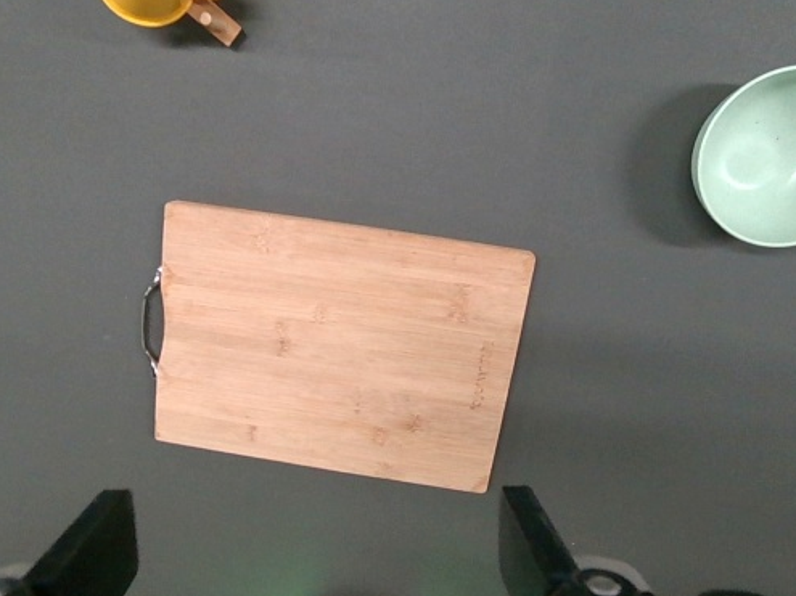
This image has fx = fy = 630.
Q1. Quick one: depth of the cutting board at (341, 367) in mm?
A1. 579 millimetres

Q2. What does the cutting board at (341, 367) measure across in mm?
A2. 324 millimetres

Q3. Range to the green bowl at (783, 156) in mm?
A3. 506 millimetres

